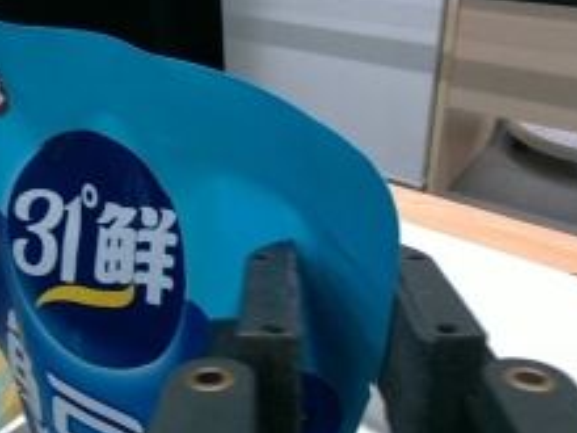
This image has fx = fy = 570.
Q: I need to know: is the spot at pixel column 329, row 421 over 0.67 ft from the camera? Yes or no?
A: no
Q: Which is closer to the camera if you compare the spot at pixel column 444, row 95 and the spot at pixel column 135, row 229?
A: the spot at pixel column 135, row 229
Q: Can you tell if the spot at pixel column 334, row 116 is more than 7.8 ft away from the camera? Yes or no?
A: no
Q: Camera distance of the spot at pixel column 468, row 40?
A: 4.8 ft
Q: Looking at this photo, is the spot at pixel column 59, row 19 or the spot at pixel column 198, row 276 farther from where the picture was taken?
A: the spot at pixel column 59, row 19
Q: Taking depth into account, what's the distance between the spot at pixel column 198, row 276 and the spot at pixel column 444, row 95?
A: 5.0 ft
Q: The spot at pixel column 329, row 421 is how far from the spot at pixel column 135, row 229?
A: 0.2 ft
